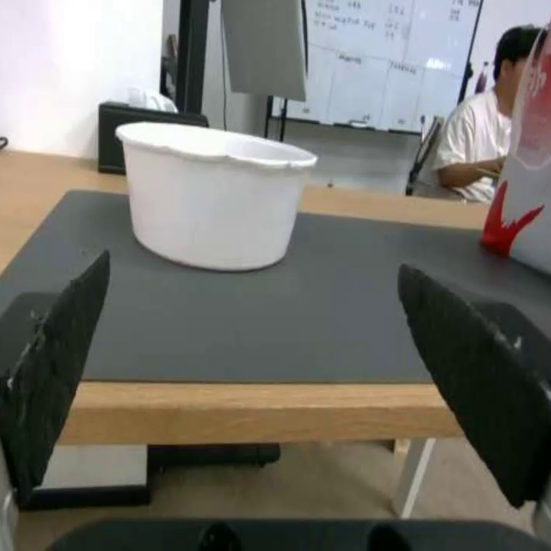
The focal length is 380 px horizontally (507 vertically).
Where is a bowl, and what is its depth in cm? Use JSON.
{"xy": [217, 196], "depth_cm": 35.8}
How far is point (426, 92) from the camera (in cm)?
302.8
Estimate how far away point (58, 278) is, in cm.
33.4
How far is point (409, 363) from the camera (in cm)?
30.1
